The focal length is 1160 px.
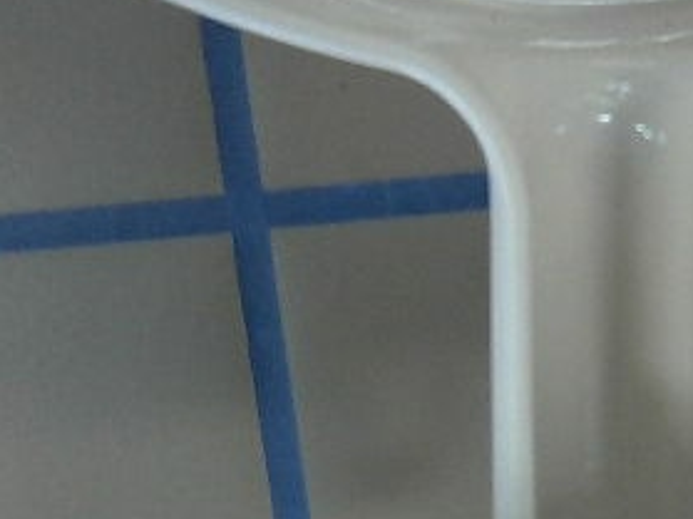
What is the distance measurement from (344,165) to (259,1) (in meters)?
0.140

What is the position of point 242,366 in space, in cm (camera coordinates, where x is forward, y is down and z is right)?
(31.1, 2.8, -2.7)

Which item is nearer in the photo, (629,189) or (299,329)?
(629,189)

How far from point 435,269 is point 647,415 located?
15.8 centimetres

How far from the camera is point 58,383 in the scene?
0.318m

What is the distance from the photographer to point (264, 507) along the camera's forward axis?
31.4 cm

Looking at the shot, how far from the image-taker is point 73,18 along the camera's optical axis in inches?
12.12

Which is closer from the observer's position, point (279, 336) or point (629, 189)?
point (629, 189)

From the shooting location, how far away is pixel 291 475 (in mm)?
312

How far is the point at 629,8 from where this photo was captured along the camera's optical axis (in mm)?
199

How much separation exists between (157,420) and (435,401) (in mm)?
74

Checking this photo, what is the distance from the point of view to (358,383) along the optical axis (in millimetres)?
308

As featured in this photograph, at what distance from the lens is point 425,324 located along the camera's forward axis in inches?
11.95

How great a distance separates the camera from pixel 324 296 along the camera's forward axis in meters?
0.306

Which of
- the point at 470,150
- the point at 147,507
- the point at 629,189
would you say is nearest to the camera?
the point at 629,189

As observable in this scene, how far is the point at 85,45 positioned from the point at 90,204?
0.039m

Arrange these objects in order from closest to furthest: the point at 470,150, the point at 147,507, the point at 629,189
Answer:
1. the point at 629,189
2. the point at 470,150
3. the point at 147,507

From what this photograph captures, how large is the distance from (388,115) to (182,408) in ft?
0.309

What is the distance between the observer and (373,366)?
0.307m

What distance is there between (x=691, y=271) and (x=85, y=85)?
20.2 centimetres

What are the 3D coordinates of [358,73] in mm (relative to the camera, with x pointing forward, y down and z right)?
(300, -46, 4)

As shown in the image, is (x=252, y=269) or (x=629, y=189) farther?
(x=252, y=269)

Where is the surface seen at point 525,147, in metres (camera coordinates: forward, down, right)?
(0.149, -0.014, 0.023)
